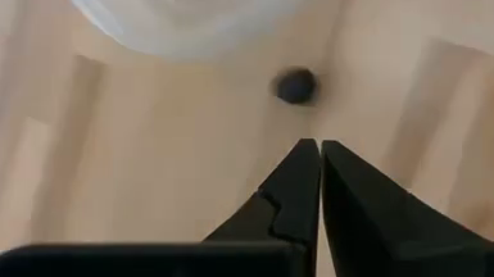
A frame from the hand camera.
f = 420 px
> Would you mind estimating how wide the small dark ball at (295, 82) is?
0.029 m.
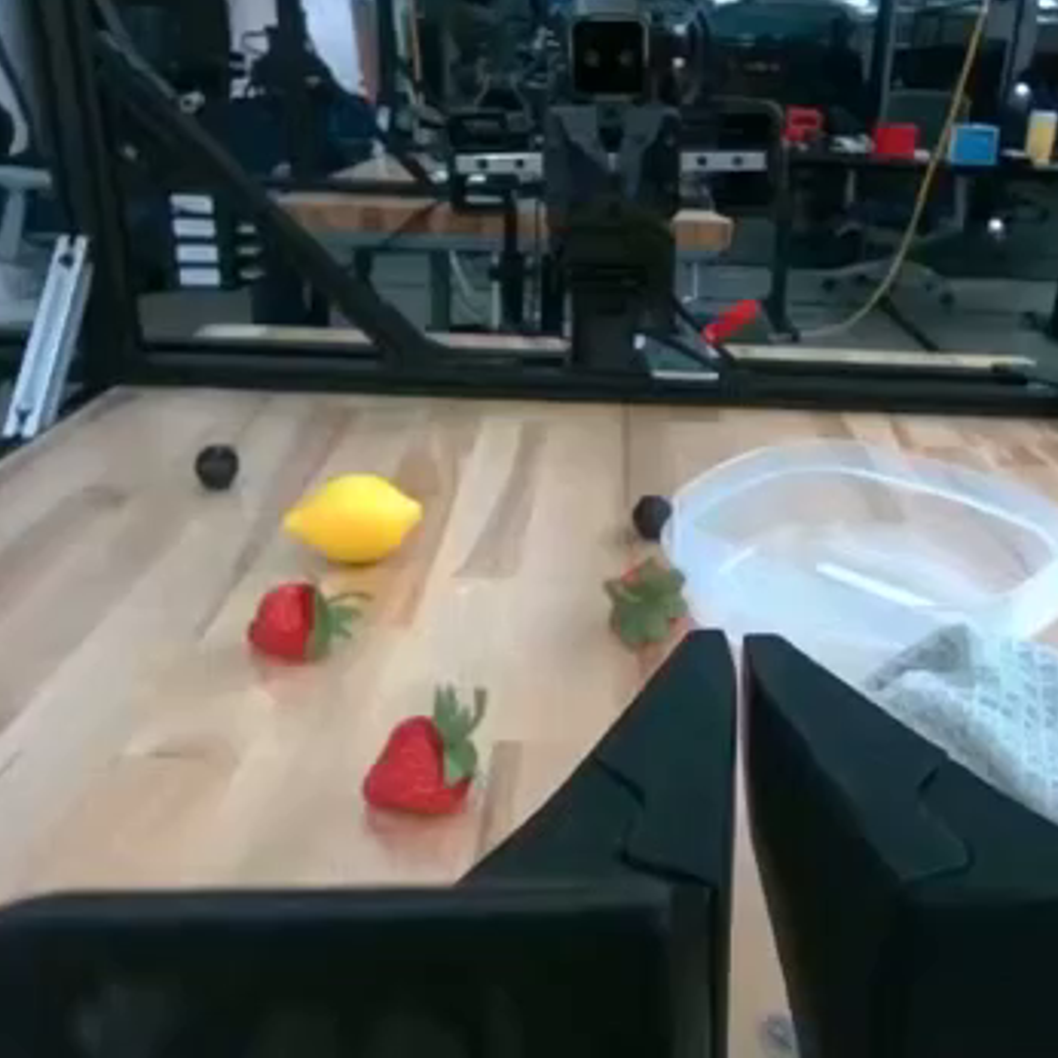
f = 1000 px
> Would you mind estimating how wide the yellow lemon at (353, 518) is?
0.047 m.
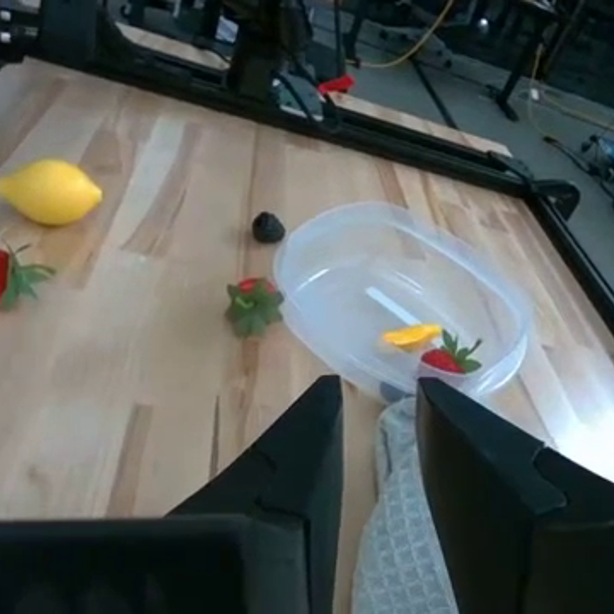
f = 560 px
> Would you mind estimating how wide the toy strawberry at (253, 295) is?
0.030 m.
